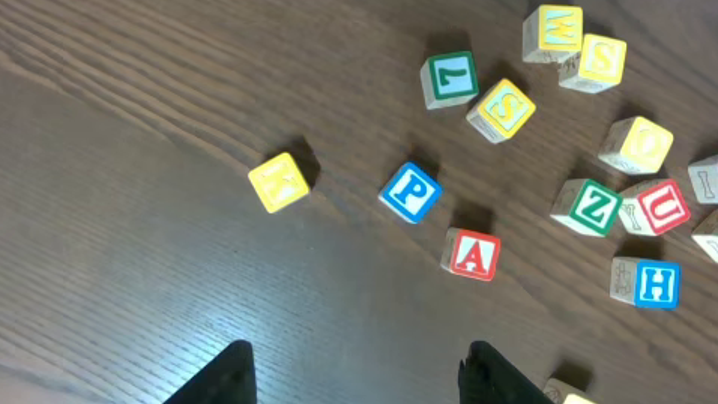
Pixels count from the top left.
* **end effector to the blue block @ x=409, y=195 axial:** 21.7 cm
* **horizontal and vertical fingertip correction for the yellow block @ x=603, y=48:** 16.7 cm to the right, 1.8 cm up
* **lateral move to align with the blue block @ x=409, y=195:** 3.6 cm to the right
* **fingertip plane to the yellow block @ x=603, y=48:** 26.7 cm
